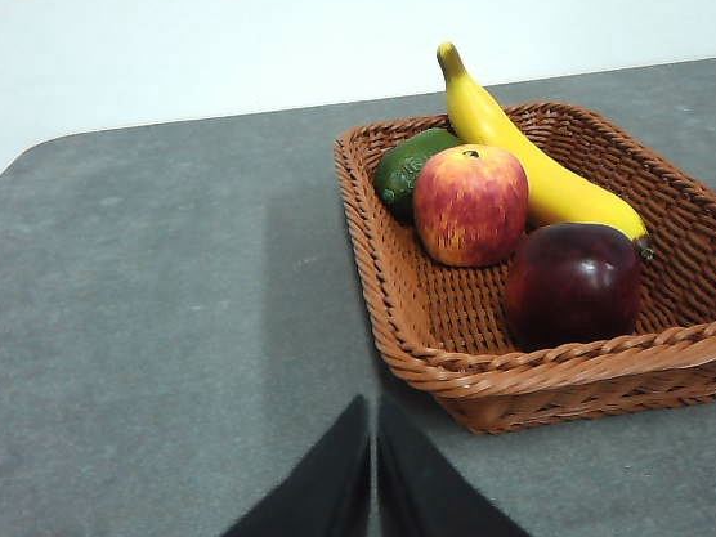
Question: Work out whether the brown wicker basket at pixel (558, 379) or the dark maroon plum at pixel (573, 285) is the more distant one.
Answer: The dark maroon plum

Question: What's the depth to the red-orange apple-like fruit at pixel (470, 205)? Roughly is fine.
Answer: Around 33 cm

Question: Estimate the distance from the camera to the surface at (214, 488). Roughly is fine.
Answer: Around 25 cm

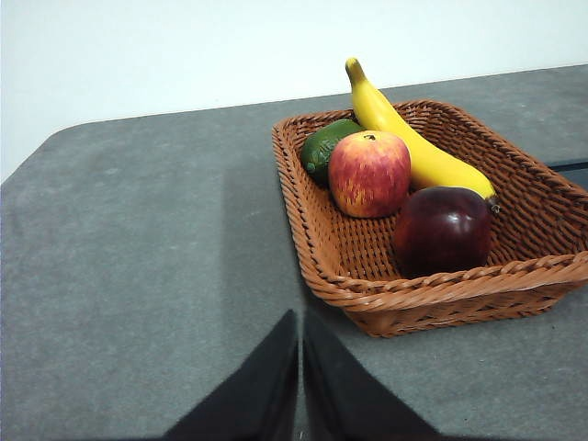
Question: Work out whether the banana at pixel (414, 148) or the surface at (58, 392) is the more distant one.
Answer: The banana at pixel (414, 148)

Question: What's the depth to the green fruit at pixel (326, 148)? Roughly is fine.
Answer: Around 39 cm

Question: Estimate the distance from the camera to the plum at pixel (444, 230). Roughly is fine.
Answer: Around 26 cm

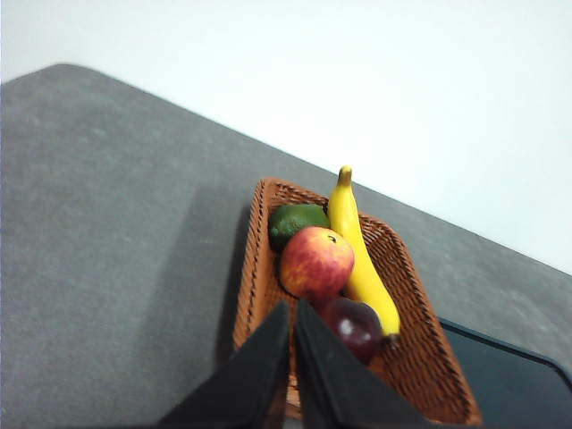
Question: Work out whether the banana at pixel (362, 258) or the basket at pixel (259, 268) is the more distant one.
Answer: The banana

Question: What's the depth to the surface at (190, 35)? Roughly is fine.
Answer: Around 65 cm

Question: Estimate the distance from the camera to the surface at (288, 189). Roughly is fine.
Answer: Around 49 cm

